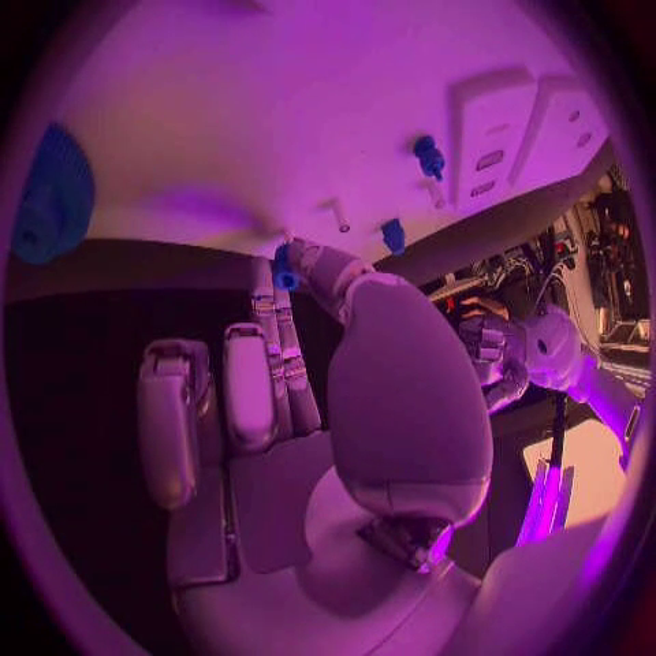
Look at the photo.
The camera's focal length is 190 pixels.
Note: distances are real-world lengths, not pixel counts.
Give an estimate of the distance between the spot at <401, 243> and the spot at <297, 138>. About 12.3 centimeters
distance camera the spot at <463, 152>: About 7.4 centimeters
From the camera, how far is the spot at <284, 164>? About 7.8 centimeters
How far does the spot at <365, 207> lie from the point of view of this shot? About 13.0 centimeters
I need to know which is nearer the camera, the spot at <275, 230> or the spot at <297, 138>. The spot at <297, 138>
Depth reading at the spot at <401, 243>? About 15.6 centimeters
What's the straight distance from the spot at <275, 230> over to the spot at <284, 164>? About 5.1 centimeters
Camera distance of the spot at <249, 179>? About 7.9 centimeters
